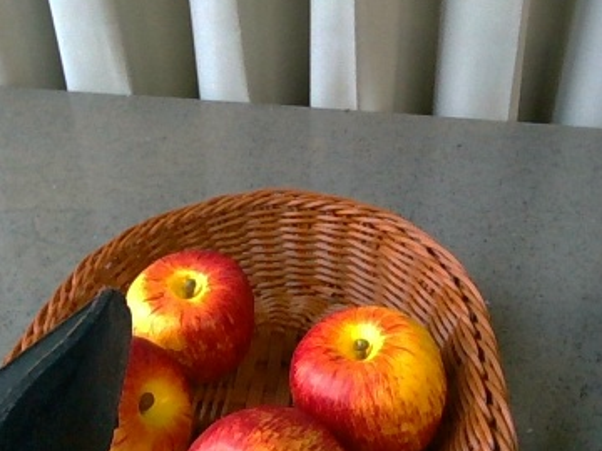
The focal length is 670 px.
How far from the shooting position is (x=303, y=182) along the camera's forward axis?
1.903ft

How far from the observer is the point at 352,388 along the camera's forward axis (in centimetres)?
29.5

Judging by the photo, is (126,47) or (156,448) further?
(126,47)

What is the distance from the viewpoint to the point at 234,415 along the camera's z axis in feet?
0.914

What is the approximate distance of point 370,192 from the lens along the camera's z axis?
0.567 meters

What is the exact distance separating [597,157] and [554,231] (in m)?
0.140

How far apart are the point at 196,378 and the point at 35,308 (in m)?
0.165

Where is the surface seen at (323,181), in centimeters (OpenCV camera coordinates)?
(2.0, -3.9, 58.3)

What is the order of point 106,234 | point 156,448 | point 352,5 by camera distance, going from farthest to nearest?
point 352,5 → point 106,234 → point 156,448

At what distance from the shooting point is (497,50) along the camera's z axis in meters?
0.613

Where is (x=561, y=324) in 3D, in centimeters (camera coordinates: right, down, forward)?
(17.2, 6.6, 43.9)

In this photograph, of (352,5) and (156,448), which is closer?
(156,448)

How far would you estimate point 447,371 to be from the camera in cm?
33.9

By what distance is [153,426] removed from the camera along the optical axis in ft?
0.990

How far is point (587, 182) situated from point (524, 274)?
15.5 centimetres

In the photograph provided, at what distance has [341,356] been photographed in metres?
0.306

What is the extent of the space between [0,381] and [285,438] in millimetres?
193

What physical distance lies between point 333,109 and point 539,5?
226 millimetres

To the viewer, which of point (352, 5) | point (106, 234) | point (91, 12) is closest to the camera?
point (106, 234)

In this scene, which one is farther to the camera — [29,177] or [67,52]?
[67,52]

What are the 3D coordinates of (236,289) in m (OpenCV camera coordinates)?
(-0.034, 0.034, 0.362)

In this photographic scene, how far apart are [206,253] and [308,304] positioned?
8.6 cm

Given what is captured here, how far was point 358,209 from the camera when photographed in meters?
0.419
